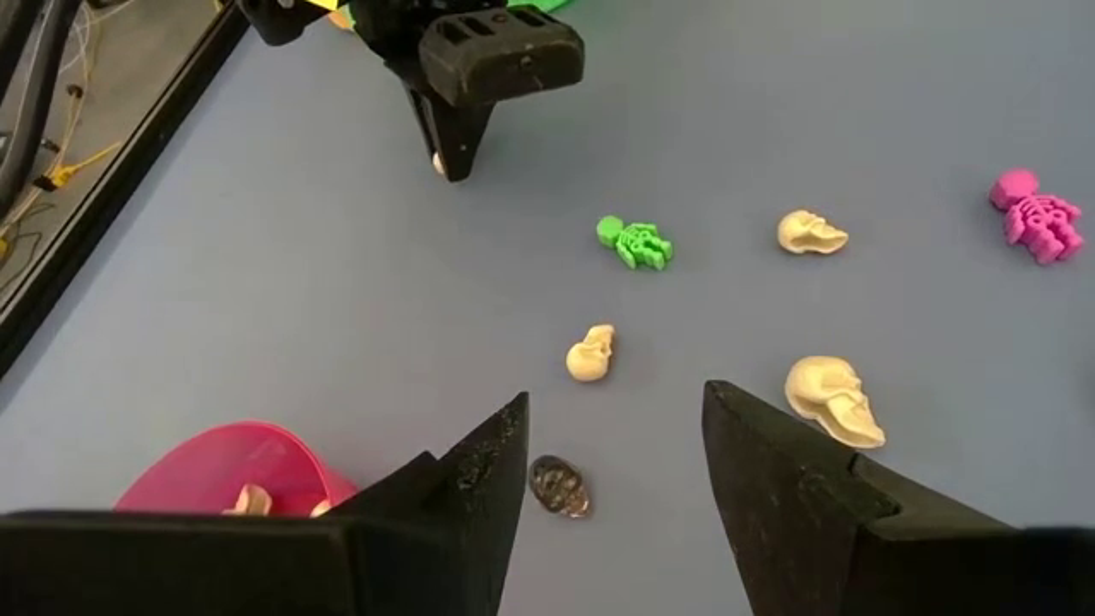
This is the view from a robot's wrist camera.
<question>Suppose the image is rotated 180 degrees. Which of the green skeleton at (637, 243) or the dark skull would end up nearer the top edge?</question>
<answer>The dark skull.</answer>
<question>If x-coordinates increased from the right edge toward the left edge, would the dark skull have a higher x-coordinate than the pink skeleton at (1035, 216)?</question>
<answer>Yes.</answer>
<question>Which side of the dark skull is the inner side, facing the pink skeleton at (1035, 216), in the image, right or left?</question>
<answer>Right.</answer>
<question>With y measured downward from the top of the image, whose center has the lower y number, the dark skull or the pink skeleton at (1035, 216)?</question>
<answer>The pink skeleton.</answer>
